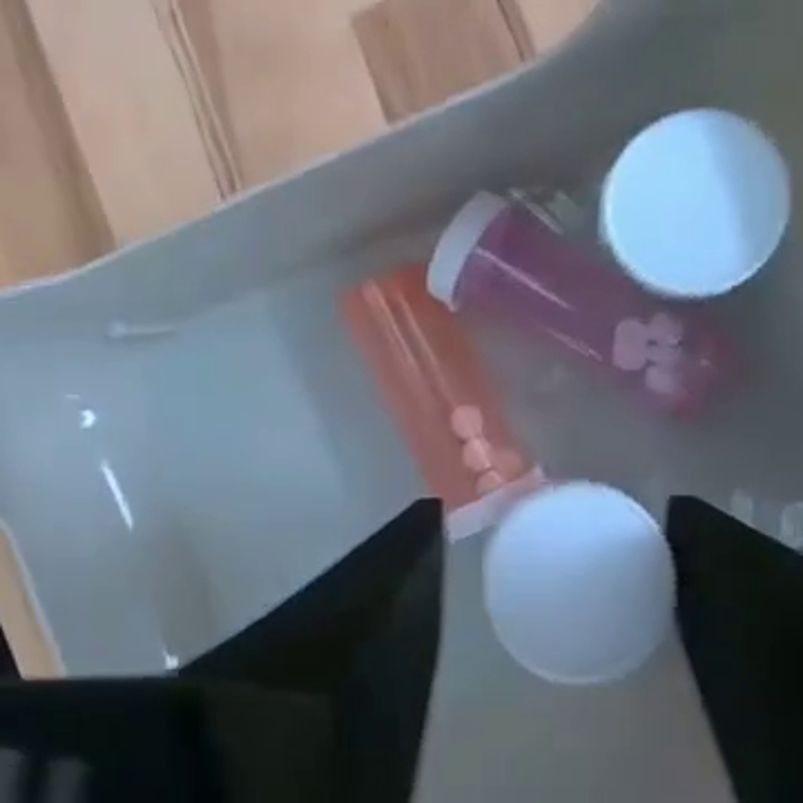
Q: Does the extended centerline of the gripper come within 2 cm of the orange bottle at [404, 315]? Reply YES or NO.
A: NO
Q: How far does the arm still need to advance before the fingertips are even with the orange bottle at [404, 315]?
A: About 6.3 cm
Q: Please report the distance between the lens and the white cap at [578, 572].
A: About 9.8 cm
